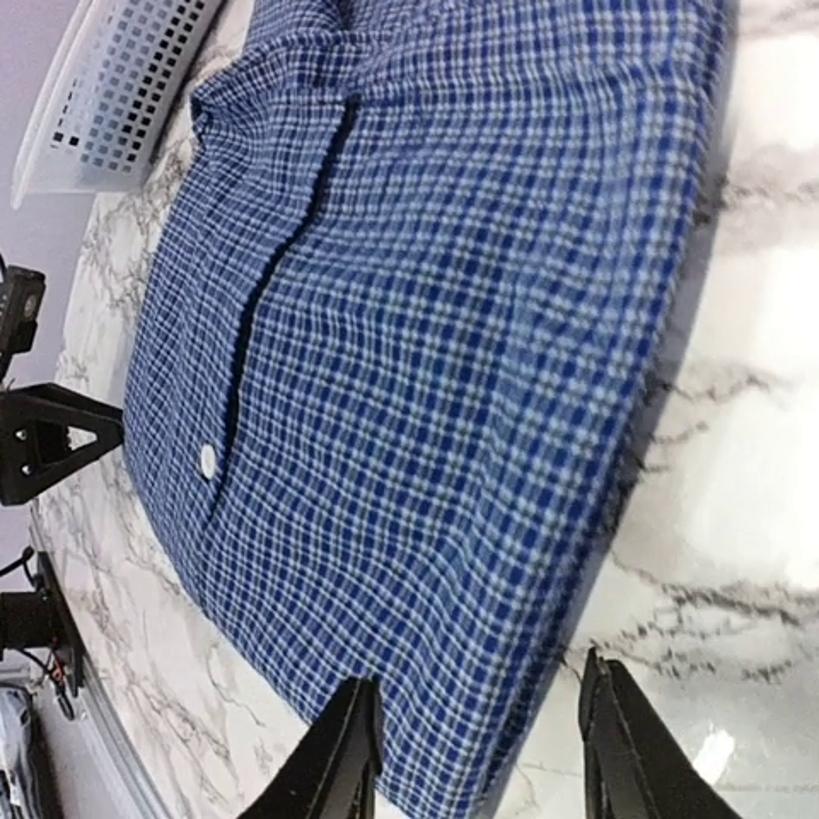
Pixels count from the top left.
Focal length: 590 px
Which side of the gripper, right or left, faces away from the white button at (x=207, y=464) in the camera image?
Right.

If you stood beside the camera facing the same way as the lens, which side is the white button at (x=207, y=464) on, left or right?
Left.

